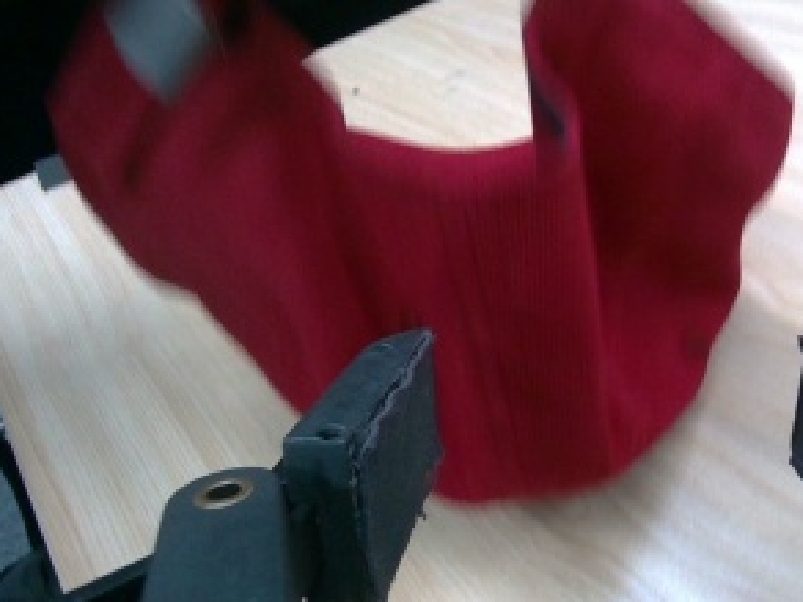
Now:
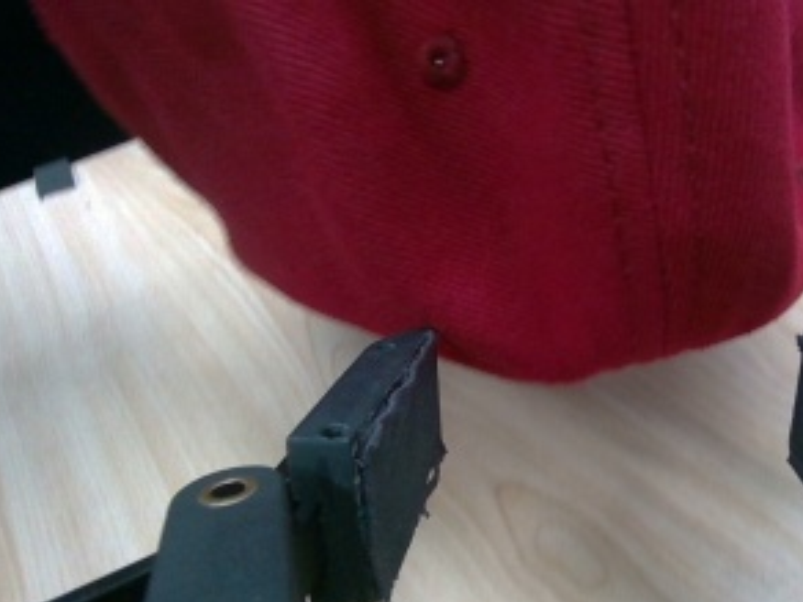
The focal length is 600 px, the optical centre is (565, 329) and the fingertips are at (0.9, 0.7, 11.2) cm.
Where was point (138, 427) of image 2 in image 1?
[166, 401]
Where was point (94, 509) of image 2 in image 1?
[135, 472]
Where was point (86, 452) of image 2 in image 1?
[121, 424]
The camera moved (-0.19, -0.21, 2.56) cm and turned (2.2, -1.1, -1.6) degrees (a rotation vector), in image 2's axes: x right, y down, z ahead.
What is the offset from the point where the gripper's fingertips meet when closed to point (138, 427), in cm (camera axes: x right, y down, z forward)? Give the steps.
Same point in image 1: (166, 401)
Lens distortion: small
With the camera's turn undone = (166, 401) rotated by (-2.2, 1.1, 1.6) degrees = (178, 412)
Shift in x = 178 - 138 = 40 px
Pixels from centre = 178 - 565 = -387 px
Depth = (focal length * move right - pixels from centre * move ahead) / shift = (600 * (-0.19) - (-387) * 2.56) / 40 = (-114 - (-990.72)) / 40 = 876.72 / 40 = 21.9 cm
Right of the camera = (x - centre x) * depth / focal length = (138 - 565) * 21.9 / 600 = -15.6 cm
Down from the camera = (y - centre y) * depth / focal length = (427 - 329) * 21.9 / 600 = 3.6 cm
Offset = (right, down, depth) - fingertips = (-15.6, 3.6, 21.9) - (0.9, 0.7, 11.2) = (-16.5, 2.9, 10.7) cm
Between the fingers? no
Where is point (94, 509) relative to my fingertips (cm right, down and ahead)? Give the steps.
Same point in image 1: (135, 472)
Lens distortion: small
With the camera's turn undone = (135, 472) rotated by (-2.2, 1.1, 1.6) degrees = (144, 483)
Shift in x = 144 - 94 = 50 px
Pixels from centre = 144 - 565 = -421 px
Depth = (focal length * move right - pixels from centre * move ahead) / shift = (600 * (-0.19) - (-421) * 2.56) / 50 = (-114 - (-1077.76)) / 50 = 963.76 / 50 = 19.3 cm
Right of the camera ~ -15.3 cm
Down from the camera ~ 5.9 cm
Offset = (right, down, depth) - fingertips = (-15.3, 5.9, 19.3) - (0.9, 0.7, 11.2) = (-16.2, 5.2, 8.1) cm
Between the fingers? no
